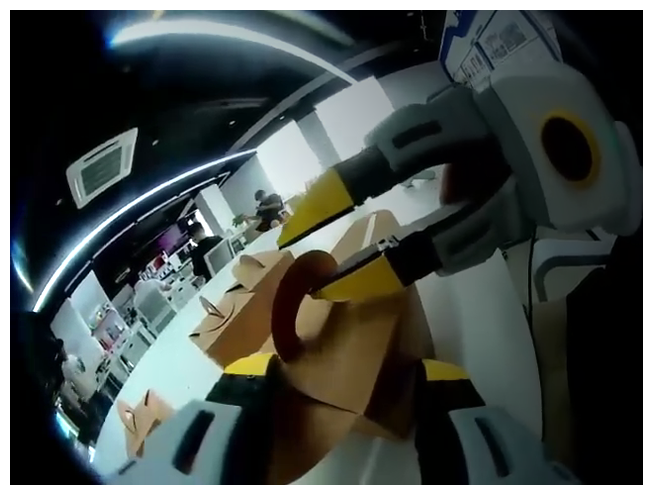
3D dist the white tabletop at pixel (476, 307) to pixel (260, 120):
4.7 m
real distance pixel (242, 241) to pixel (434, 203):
4.2 m
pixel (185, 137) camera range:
2.1 m
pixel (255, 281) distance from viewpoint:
0.3 m
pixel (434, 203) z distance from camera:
0.4 m
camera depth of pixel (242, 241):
4.0 m
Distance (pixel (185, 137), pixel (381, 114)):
3.7 m
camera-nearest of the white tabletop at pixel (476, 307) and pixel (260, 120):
The white tabletop at pixel (476, 307)
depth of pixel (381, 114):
3.4 m
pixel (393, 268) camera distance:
0.1 m
